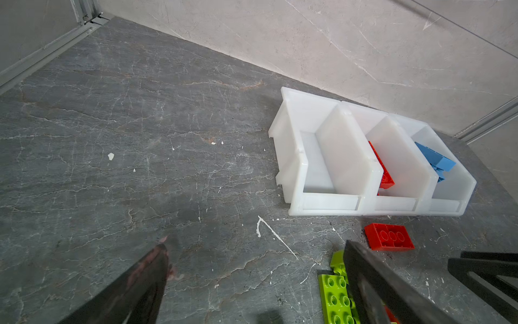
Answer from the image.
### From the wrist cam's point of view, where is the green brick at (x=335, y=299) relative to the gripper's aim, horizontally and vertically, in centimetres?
right by 8.8, down by 14.3

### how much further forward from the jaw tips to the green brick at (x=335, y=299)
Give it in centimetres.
5.2

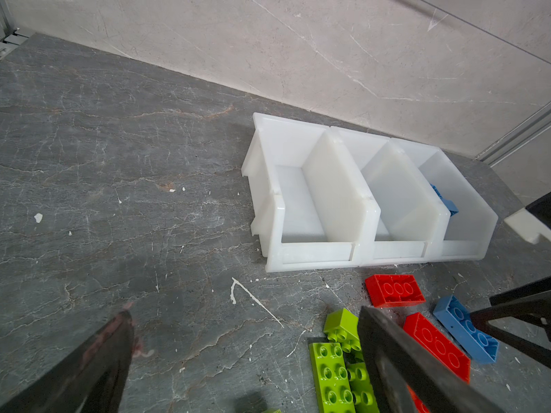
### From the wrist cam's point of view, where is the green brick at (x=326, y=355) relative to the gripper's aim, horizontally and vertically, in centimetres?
right by 7.5, down by 13.9

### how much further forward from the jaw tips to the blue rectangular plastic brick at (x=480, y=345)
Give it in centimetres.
10.4

